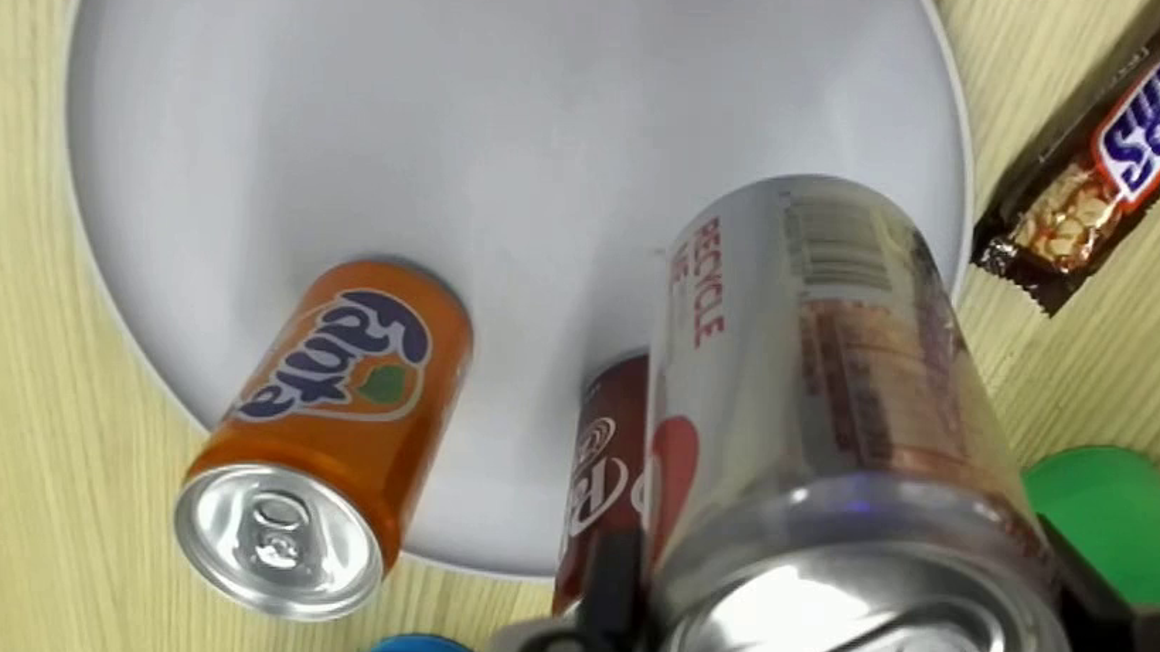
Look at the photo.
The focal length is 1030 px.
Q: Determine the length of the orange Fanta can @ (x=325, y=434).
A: 0.115 metres.
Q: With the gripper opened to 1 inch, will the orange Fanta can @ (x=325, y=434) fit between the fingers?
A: No.
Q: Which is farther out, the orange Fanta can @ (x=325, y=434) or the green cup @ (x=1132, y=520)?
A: The green cup.
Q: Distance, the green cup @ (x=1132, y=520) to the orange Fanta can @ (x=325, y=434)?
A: 0.240 metres.
